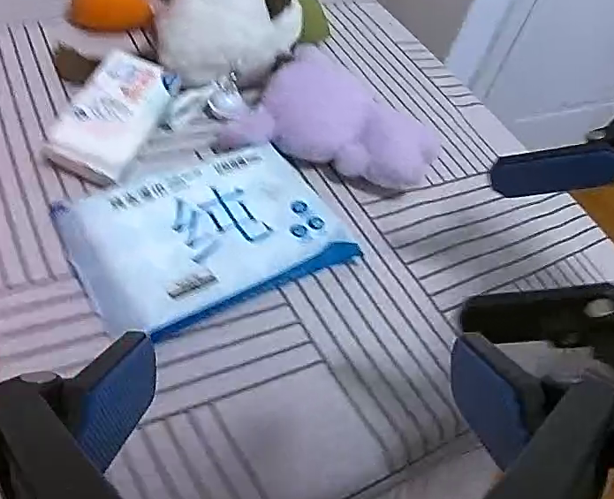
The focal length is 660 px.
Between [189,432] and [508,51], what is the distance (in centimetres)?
98.5

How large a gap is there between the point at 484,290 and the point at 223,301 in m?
0.143

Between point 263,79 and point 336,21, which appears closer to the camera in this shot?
point 263,79

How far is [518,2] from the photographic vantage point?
0.958 m

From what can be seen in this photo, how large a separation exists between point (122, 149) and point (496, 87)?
958 millimetres

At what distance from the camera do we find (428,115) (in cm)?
43.4

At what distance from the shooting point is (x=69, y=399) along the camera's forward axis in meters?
0.106

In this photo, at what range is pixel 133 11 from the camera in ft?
1.255

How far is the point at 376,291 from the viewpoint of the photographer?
32.0 centimetres

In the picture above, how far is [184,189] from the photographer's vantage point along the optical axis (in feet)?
1.004

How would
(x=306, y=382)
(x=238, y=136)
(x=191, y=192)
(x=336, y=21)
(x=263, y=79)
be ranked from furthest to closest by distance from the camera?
(x=336, y=21), (x=263, y=79), (x=238, y=136), (x=191, y=192), (x=306, y=382)

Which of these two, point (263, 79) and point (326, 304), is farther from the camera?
point (263, 79)

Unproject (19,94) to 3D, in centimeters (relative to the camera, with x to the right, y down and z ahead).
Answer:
(-15.9, -8.3, 33.4)

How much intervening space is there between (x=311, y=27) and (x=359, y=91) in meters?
0.083

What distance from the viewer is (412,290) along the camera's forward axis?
32.6 centimetres

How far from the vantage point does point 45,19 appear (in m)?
0.383

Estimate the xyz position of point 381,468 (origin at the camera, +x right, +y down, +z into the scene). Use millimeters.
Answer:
(30, 90, 258)

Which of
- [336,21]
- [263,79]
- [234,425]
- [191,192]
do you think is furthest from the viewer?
[336,21]

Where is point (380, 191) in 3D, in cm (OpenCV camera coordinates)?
(4.1, -3.3, 36.8)

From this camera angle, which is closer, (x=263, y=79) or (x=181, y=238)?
(x=181, y=238)

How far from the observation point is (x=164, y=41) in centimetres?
35.1

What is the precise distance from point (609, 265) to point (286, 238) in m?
0.215

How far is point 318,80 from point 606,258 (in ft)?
0.692
